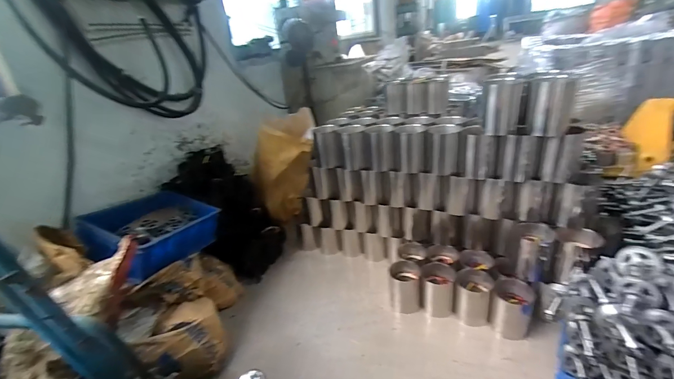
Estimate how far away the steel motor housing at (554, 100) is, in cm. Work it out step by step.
Edges: (551, 71), (551, 137)
Actual size ≈ 20.6 cm
Apparent size = 137 - 71 = 66 px
Focal length ≈ 320 px
Depth = focal length · actual size / apparent size = 320 · 20.6 / 66 = 99.9 cm
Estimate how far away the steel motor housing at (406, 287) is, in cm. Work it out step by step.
Edges: (404, 259), (404, 313)
Actual size ≈ 20.9 cm
Apparent size = 313 - 259 = 54 px
Depth = focal length · actual size / apparent size = 320 · 20.9 / 54 = 123.9 cm
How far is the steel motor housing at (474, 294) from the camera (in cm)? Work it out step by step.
Edges: (473, 268), (473, 326)
Actual size ≈ 21.1 cm
Apparent size = 326 - 268 = 58 px
Depth = focal length · actual size / apparent size = 320 · 21.1 / 58 = 116.4 cm
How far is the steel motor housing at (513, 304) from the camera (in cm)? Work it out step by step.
Edges: (512, 277), (512, 340)
Actual size ≈ 21.4 cm
Apparent size = 340 - 277 = 63 px
Depth = focal length · actual size / apparent size = 320 · 21.4 / 63 = 108.7 cm
